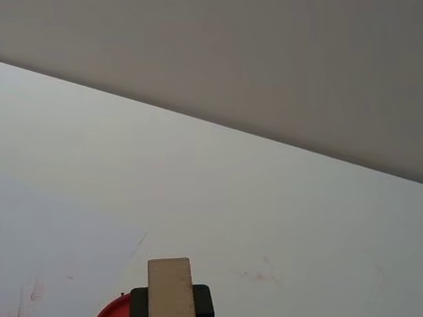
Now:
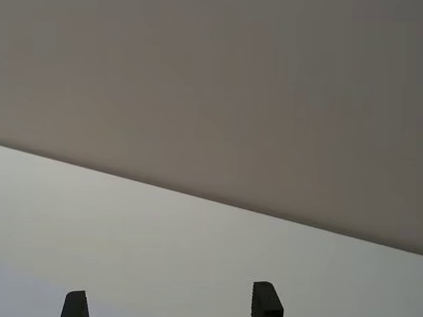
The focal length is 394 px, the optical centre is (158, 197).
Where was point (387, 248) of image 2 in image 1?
[385, 175]
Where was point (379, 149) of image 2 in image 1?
[388, 64]
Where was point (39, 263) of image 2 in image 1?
[19, 167]
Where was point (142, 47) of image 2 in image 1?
out of view
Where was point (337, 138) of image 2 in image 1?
[344, 50]
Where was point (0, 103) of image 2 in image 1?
out of view
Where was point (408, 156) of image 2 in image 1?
[419, 72]
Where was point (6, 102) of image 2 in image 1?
out of view
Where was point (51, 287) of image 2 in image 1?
[30, 189]
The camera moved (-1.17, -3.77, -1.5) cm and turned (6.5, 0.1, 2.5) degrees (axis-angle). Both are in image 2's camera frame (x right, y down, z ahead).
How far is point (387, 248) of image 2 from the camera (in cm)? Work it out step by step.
Same point in image 1: (385, 175)
Lens distortion: small
With the camera's turn undone = (385, 175) rotated by (-6.5, -0.1, -2.5) degrees = (384, 210)
Disparity in y = 210 - 248 = -38 px
Pixels from centre = 210 - 197 = 13 px
Depth = (focal length · move down - pixels from centre · move ahead) / disparity = (394 · (-3.77) - 13 · (-1.5)) / (-38) = (-1485.38 - (-19.5)) / (-38) = -1465.88 / (-38) = 38.6 cm
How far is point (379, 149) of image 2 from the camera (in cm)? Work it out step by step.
Same point in image 1: (388, 64)
Lens distortion: small
With the camera's turn undone = (388, 64) rotated by (-6.5, -0.1, -2.5) degrees = (375, 103)
Disparity in y = 103 - 149 = -46 px
Pixels from centre = 103 - 197 = -94 px
Depth = (focal length · move down - pixels from centre · move ahead) / disparity = (394 · (-3.77) - (-94) · (-1.5)) / (-46) = (-1485.38 - 141) / (-46) = -1626.38 / (-46) = 35.4 cm
